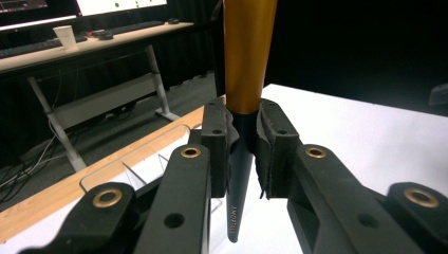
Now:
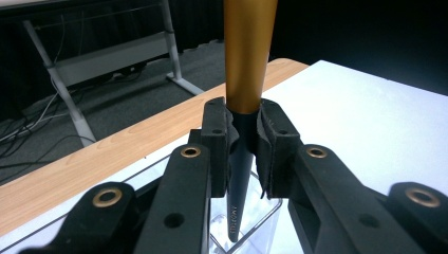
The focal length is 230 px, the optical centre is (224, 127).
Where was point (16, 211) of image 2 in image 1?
[59, 199]
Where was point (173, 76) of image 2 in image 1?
[162, 111]
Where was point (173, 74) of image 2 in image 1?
[162, 109]
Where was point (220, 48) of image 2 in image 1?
[203, 82]
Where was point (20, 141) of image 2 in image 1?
[19, 185]
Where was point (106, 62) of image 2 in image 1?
[99, 105]
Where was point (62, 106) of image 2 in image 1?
[59, 148]
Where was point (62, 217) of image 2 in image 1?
hidden
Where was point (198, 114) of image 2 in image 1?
[179, 131]
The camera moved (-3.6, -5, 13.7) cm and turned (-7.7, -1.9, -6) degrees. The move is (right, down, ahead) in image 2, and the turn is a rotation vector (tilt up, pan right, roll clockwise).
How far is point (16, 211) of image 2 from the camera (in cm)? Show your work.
In image 1: (59, 199)
Lens distortion: small
Corrected for the turn = (59, 199) rotated by (7.7, 1.9, 6) degrees = (70, 149)
Disparity in y = 149 − 211 = -62 px
Pixels from centre = 149 − 127 = 22 px
Depth = (focal length × move down − pixels from centre × move ahead) ÷ disparity = (230 × (-5) − 22 × 13.7) ÷ (-62) = (-1150 − 301.4) ÷ (-62) = -1451.4 ÷ (-62) = 23.4 cm
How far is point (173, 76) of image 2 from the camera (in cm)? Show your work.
In image 1: (162, 111)
Lens distortion: small
Corrected for the turn = (162, 111) rotated by (7.7, 1.9, 6) degrees = (173, 74)
Disparity in y = 74 − 76 = -2 px, too small to triangulate
Depth ≈ 181.8 cm
